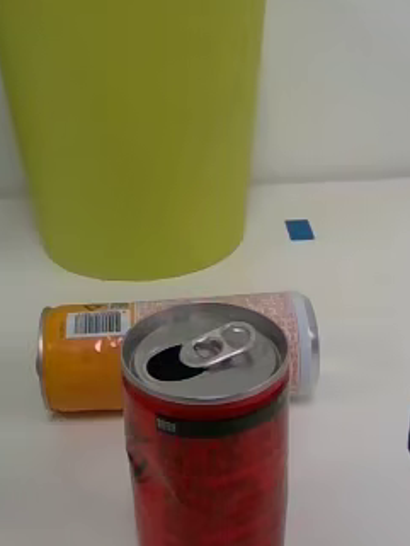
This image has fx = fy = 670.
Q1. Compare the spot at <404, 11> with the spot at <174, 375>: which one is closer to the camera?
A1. spot at <174, 375>

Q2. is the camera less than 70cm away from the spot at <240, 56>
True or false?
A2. true

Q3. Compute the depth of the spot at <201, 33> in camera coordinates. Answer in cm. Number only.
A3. 38.0

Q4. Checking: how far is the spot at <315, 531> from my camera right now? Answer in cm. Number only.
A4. 27.5

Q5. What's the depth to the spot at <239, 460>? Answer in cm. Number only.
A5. 19.7

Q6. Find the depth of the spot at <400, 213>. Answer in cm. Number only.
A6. 54.7

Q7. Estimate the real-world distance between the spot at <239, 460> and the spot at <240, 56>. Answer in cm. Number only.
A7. 28.5

